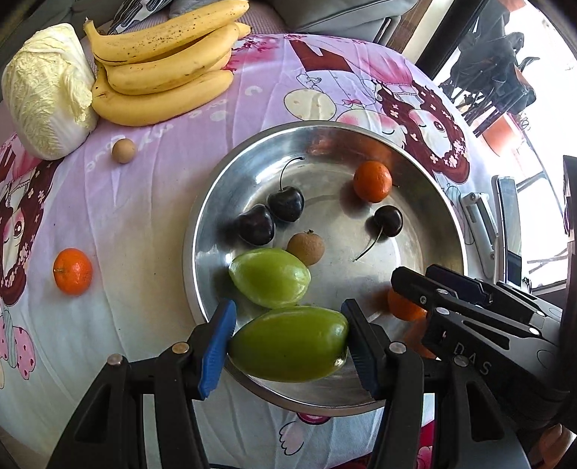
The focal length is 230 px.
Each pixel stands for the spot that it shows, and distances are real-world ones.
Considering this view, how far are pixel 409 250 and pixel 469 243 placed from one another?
3.96 inches

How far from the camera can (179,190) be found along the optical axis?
177mm

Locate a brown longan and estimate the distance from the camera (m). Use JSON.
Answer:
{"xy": [305, 247], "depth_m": 0.159}

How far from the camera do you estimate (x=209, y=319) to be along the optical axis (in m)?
0.127

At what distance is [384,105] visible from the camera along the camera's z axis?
0.824 ft

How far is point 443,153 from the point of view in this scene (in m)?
0.241

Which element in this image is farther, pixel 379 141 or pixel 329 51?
pixel 329 51

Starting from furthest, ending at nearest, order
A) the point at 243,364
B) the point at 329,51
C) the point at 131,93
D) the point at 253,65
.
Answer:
the point at 329,51
the point at 253,65
the point at 131,93
the point at 243,364

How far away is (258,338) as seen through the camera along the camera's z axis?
8.8 centimetres

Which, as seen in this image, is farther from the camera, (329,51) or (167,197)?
(329,51)

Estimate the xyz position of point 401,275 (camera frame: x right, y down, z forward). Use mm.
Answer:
(77, 27, 142)

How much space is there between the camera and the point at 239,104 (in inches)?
8.52

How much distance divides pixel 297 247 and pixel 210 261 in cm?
6.1

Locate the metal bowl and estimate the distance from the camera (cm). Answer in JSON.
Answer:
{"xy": [197, 219], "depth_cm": 14.4}

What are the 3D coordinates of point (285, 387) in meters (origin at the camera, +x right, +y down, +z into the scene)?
(-0.002, 0.099, 0.126)

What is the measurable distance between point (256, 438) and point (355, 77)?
0.429m

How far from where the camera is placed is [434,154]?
236 mm

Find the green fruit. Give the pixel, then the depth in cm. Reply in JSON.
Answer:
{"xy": [289, 343], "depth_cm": 8.5}

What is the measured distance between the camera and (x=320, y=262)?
179 millimetres

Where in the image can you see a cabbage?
(47, 95)

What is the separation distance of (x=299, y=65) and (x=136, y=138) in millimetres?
233
